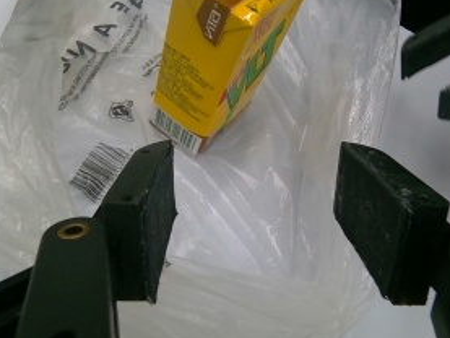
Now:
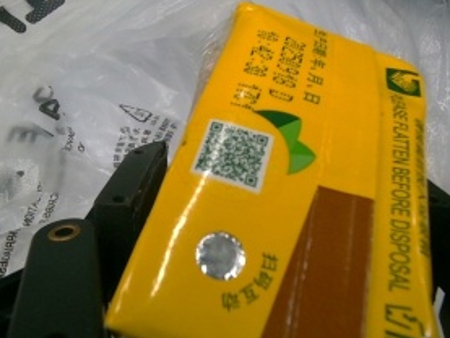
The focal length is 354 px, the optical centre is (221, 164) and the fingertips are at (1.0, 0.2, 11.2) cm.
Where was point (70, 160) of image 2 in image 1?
[144, 27]
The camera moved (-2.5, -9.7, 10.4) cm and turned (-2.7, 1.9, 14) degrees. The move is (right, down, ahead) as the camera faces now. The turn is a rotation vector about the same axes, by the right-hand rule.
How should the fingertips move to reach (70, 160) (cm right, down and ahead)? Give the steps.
Match in image 1: (144, 27)
Lens distortion: small
Without the rotation = (144, 27) rotated by (2.7, -1.9, -14) degrees = (96, 31)
Disparity in y = 31 − 160 = -129 px
Pixels from centre = 31 − 164 = -133 px
Depth = (focal length × move down − pixels from centre × move ahead) ÷ disparity = (354 × (-9.7) − (-133) × 10.4) ÷ (-129) = (-3433.8 − (-1383.2)) ÷ (-129) = -2050.6 ÷ (-129) = 15.9 cm
Right of the camera = (x − centre x) × depth ÷ focal length = (70 − 221) × 15.9 ÷ 354 = -6.8 cm
Down from the camera = (y − centre y) × depth ÷ focal length = (160 − 164) × 15.9 ÷ 354 = -0.2 cm
Offset = (right, down, depth) − fingertips = (-6.8, -0.2, 15.9) − (1.0, 0.2, 11.2) = (-7.8, -0.4, 4.7) cm
Would closing now pinch that exact spot? no
